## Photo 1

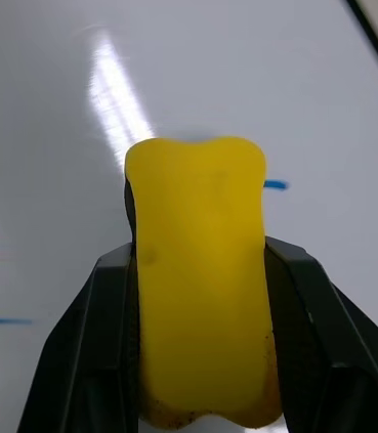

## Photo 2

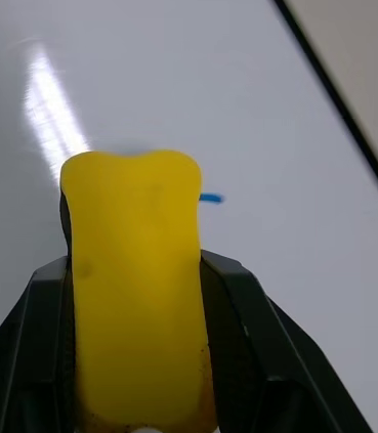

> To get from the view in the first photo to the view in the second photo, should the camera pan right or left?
Right
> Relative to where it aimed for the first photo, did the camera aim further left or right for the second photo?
Right
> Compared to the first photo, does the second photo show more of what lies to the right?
Yes
